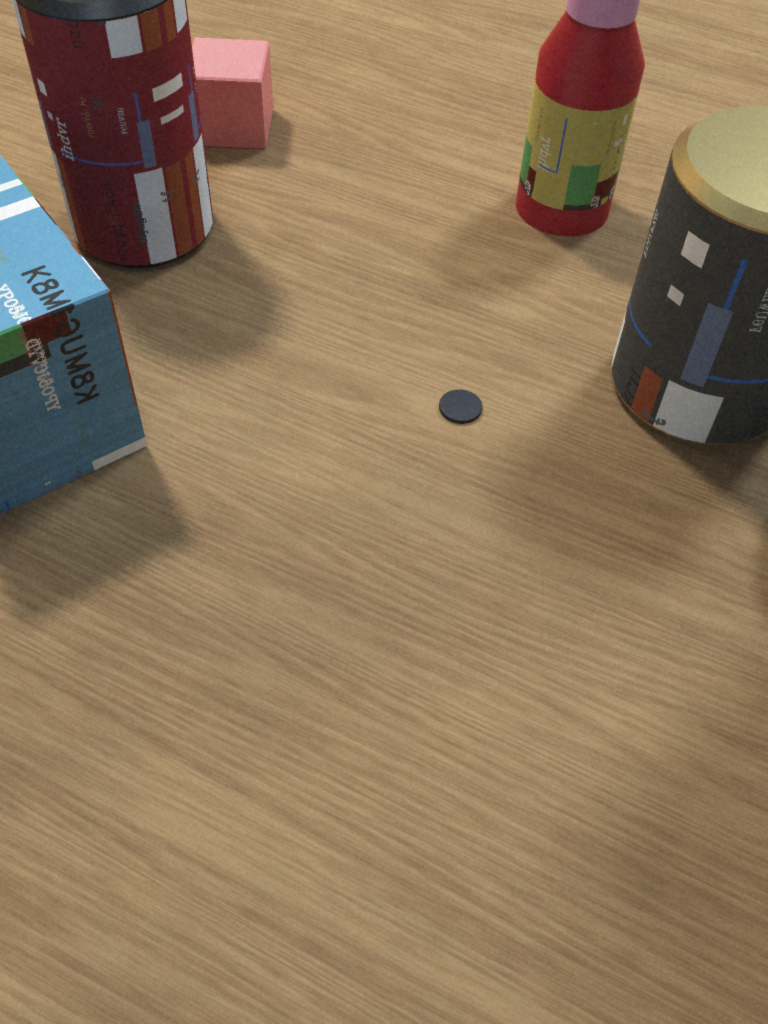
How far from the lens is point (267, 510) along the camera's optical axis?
38.7 centimetres

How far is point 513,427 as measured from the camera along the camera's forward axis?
41.7cm

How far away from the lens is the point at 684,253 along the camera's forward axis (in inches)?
13.95

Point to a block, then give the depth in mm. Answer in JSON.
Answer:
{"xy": [234, 91], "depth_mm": 504}

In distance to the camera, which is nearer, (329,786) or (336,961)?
(336,961)

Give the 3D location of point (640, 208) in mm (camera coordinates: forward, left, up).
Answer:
(509, -128, 152)

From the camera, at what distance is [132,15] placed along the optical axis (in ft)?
1.241

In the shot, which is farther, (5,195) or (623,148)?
(623,148)

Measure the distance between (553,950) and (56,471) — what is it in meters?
0.241

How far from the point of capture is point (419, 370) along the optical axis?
0.435 meters

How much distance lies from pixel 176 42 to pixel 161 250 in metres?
0.092

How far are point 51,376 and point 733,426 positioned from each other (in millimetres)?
257

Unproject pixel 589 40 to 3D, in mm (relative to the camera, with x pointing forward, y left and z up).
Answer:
(424, -86, 197)

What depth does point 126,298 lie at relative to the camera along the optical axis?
1.501 feet

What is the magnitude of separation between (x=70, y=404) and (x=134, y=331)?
0.293ft

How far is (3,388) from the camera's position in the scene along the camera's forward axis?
34.3 cm

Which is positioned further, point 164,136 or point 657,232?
point 164,136

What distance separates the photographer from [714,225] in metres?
0.338
